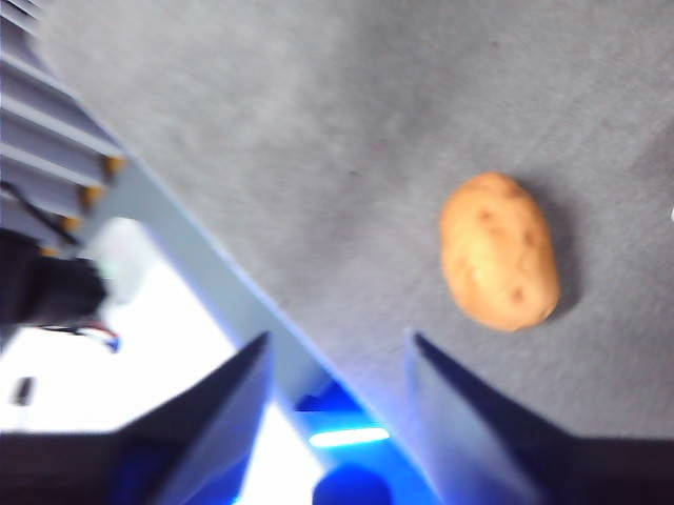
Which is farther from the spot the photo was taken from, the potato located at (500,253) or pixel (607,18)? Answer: pixel (607,18)
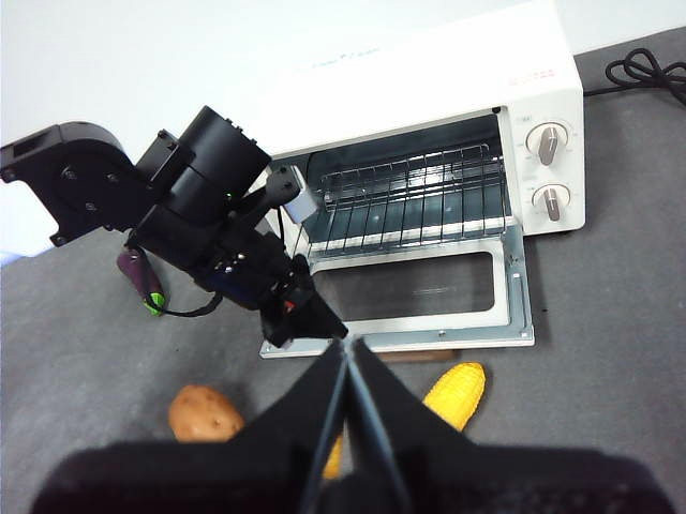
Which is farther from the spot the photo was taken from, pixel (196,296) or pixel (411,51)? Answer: pixel (196,296)
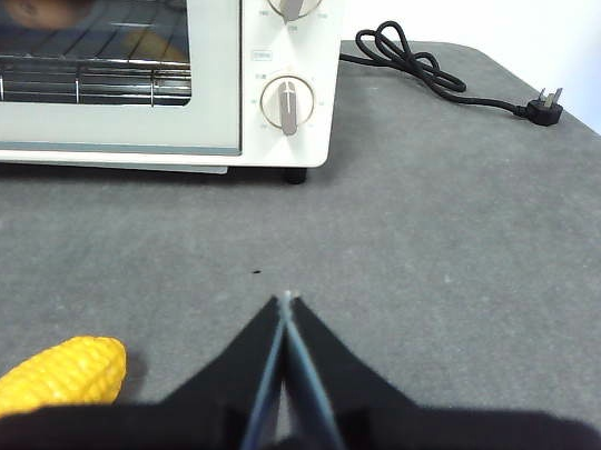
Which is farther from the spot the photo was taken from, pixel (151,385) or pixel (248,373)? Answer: pixel (151,385)
